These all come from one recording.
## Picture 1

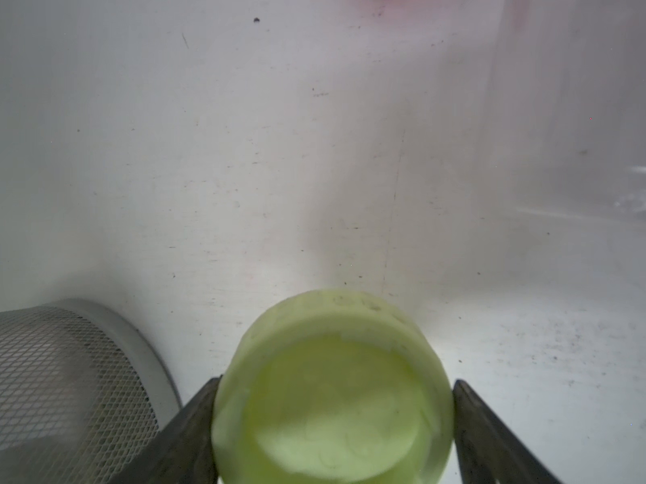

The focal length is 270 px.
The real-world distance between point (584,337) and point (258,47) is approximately 21.9 cm.
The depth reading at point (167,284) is 19.1 cm.
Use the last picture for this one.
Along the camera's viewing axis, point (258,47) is 15.6 cm out.
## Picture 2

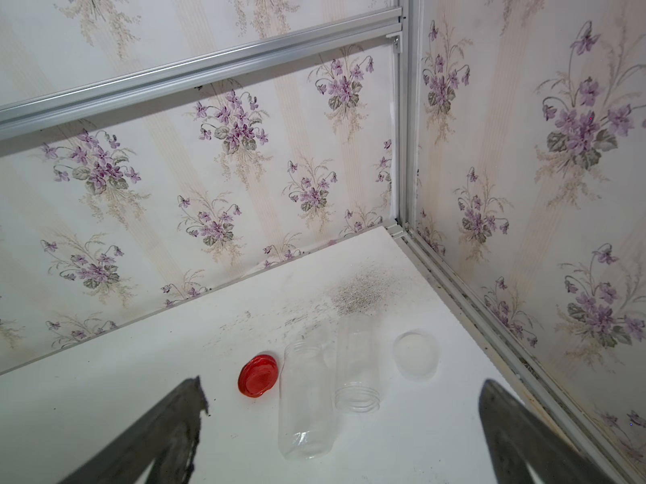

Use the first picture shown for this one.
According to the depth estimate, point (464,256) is 13.3 cm from the camera.
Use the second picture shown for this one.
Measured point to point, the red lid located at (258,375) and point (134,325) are 32.6 cm apart.
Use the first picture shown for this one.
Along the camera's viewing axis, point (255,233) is 16.7 cm out.
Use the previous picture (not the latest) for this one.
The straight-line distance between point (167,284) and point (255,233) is 7.6 cm.
